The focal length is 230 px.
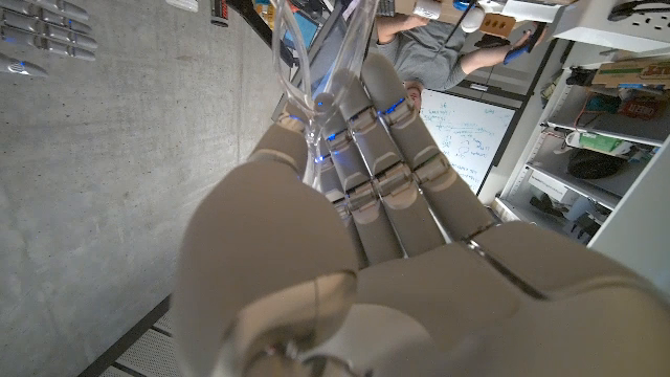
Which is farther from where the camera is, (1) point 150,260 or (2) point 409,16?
(1) point 150,260

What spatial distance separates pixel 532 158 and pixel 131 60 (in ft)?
8.573

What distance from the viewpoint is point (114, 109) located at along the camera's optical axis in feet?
3.080

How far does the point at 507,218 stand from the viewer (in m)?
1.943

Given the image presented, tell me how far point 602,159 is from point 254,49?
2.485 meters

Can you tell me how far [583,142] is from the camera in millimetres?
1439

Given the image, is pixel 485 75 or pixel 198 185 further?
pixel 485 75

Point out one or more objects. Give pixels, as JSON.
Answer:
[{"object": "glasses", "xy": [304, 63]}]

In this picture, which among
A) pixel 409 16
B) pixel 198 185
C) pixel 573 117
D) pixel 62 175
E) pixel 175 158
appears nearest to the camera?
pixel 62 175

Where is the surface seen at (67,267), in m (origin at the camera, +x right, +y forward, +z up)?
(-1.073, 0.927, -0.248)

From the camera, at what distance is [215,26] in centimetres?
130.6

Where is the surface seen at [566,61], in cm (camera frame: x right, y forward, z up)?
(161.5, 162.2, 89.2)

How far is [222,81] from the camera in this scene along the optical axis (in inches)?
57.43

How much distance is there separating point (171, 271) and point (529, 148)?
2741 mm

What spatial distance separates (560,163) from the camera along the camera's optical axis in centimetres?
182.1

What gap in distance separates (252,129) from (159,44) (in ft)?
2.934

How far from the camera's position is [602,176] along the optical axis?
1.579 metres

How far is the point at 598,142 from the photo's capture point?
53.20 inches
